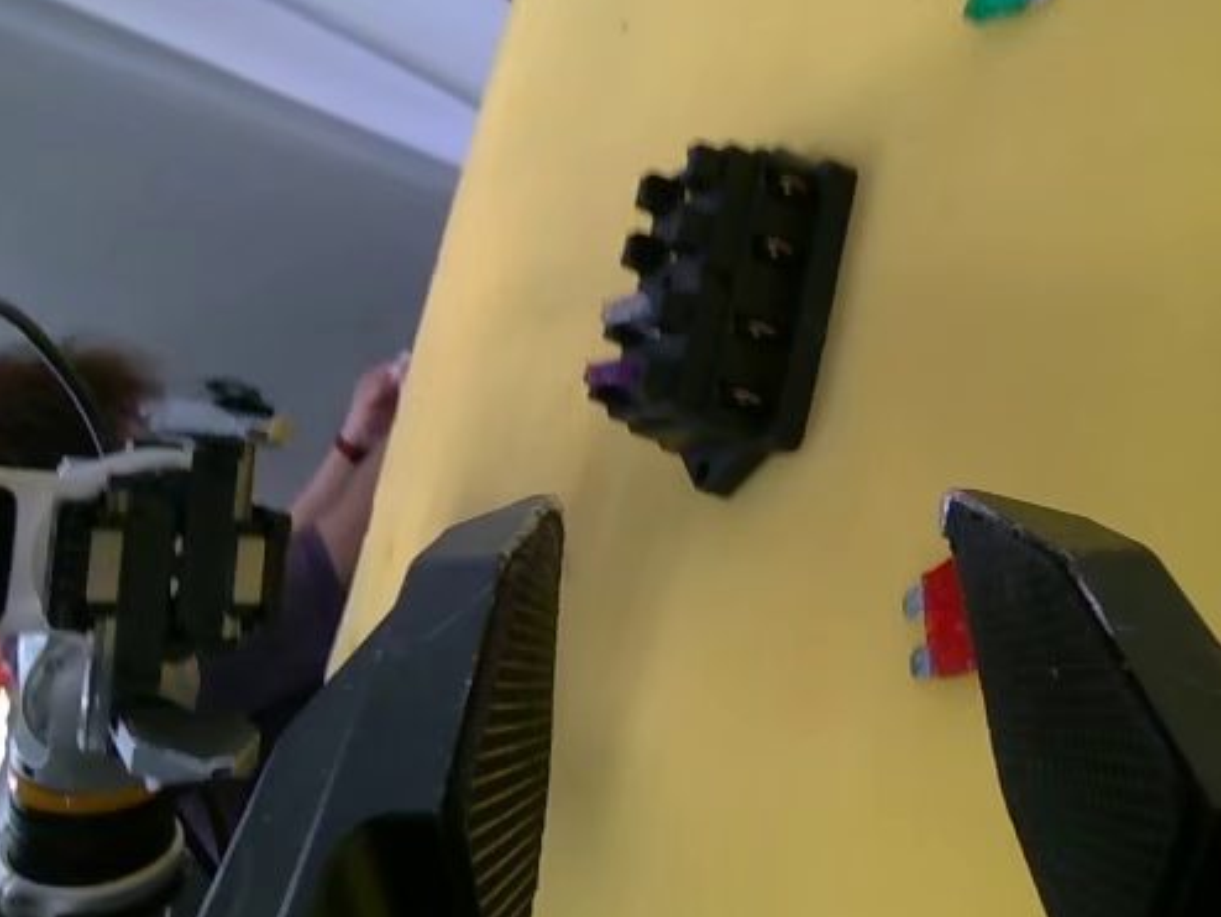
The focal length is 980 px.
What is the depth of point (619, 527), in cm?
25.9
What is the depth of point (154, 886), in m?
0.379
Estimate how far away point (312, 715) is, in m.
0.064
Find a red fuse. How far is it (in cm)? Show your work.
Pixel: (942, 614)
Edge pixels: (929, 572), (944, 678)
Size in pixels = sqrt((944 - 929)**2 + (678 - 572)**2) = 107 px
Real size ~ 1.6 cm
Distance = focal length * real size / size in pixels = 980 * 1.6 / 107 = 14.7 cm
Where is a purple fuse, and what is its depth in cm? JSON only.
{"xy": [614, 381], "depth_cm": 21.1}
